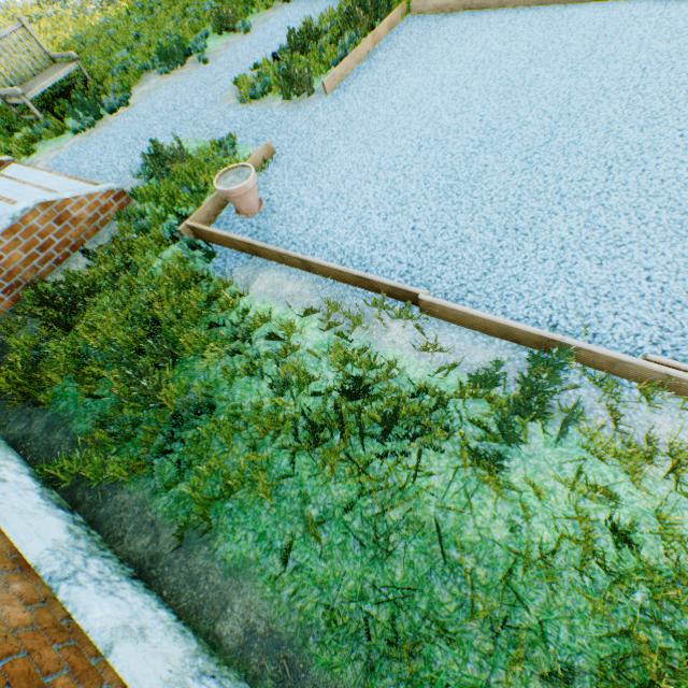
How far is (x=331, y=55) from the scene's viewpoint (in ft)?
21.3

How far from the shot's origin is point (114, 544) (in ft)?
8.73

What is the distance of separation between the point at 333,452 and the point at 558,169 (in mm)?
3630

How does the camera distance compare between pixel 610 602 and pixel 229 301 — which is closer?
pixel 610 602

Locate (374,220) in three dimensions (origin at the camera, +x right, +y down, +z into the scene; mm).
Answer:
(333, -1336, 3734)

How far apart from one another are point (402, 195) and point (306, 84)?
350cm

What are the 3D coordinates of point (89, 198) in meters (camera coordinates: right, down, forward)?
(-3.52, -2.02, 4.77)

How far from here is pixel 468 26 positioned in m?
5.80

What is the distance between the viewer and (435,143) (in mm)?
4223

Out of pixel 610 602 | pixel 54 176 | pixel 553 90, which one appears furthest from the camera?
pixel 54 176

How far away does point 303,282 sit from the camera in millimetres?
3654

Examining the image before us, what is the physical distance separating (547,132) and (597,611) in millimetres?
4464

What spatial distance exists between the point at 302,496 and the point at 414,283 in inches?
82.5

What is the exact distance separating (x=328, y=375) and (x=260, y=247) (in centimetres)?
166

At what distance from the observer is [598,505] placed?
220cm

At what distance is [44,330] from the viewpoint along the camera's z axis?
3.91m

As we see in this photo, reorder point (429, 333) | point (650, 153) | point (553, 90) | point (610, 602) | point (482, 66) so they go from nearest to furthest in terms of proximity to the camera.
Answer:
1. point (610, 602)
2. point (429, 333)
3. point (650, 153)
4. point (553, 90)
5. point (482, 66)

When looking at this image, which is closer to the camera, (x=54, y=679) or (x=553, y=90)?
(x=54, y=679)

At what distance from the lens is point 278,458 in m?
2.76

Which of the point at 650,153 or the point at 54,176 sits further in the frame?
the point at 54,176

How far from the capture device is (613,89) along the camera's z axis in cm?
409

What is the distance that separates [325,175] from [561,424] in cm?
376

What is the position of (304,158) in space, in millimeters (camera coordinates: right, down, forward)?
(-543, -2565, 4758)
